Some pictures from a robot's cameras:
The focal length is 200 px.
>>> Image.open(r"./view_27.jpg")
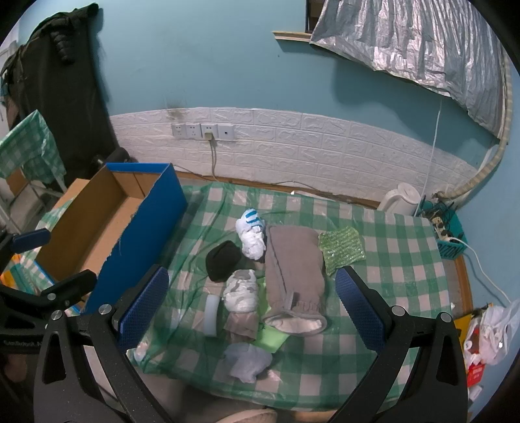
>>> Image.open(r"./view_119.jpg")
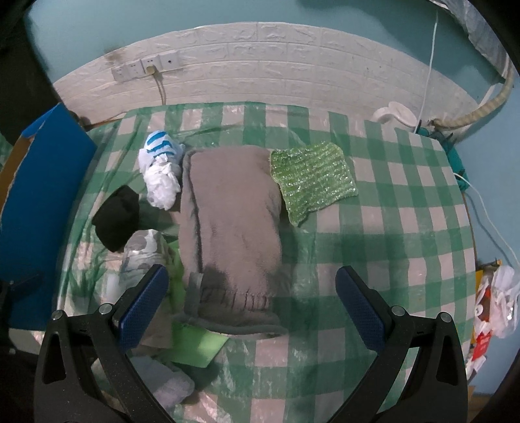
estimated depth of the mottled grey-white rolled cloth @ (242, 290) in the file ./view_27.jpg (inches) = 10.7
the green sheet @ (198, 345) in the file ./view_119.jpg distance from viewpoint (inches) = 5.9
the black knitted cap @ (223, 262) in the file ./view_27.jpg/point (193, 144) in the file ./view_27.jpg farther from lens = point (193, 144) in the file ./view_27.jpg
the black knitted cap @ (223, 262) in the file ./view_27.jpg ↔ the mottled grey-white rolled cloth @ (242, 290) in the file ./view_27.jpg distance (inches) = 2.1
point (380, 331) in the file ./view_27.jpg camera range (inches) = 2.1
